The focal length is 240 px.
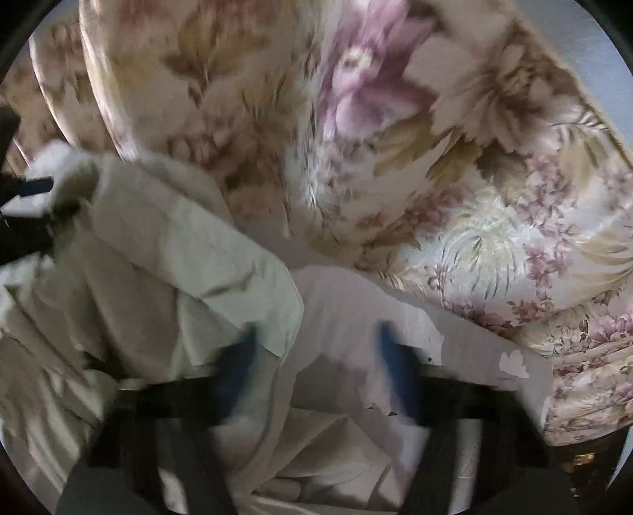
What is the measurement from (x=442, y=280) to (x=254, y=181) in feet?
1.027

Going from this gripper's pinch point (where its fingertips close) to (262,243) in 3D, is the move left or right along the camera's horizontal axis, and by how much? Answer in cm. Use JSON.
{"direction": "left", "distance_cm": 5.0}

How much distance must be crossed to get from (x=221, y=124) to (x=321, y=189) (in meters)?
0.141

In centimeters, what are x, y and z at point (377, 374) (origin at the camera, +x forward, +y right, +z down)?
(18.9, 5.2, 9.9)

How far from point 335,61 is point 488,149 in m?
0.160

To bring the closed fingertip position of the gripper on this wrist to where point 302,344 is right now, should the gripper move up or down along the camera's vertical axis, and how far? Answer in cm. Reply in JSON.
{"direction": "down", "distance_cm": 3.2}

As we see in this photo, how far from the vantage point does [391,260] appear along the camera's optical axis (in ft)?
1.235

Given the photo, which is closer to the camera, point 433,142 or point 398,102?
point 398,102

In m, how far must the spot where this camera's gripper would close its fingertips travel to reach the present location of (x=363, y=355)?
0.088

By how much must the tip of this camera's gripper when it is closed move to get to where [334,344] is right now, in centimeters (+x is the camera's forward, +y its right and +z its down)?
(6.4, 1.3, 3.3)

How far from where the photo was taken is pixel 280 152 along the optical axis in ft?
0.962

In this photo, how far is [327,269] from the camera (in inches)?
8.61

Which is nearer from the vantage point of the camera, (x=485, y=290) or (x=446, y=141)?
(x=446, y=141)

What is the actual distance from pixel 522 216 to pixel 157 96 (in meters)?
0.368

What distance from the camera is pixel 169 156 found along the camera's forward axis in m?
0.216

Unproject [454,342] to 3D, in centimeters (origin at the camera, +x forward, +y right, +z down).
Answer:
(21.3, 14.2, 8.5)

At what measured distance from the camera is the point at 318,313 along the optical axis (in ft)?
0.660

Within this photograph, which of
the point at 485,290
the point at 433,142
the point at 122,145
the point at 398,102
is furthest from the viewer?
the point at 485,290

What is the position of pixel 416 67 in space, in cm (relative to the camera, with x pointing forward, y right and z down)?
(9.7, 5.7, -10.9)

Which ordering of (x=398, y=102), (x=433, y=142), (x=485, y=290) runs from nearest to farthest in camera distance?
(x=398, y=102) < (x=433, y=142) < (x=485, y=290)

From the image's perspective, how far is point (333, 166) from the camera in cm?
19.7

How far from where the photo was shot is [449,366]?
202 millimetres

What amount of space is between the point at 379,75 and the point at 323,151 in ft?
0.294

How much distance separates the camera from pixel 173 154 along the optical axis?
0.217m

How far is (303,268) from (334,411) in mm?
126

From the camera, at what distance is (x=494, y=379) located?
20.2 cm

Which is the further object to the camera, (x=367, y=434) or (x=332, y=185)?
(x=332, y=185)
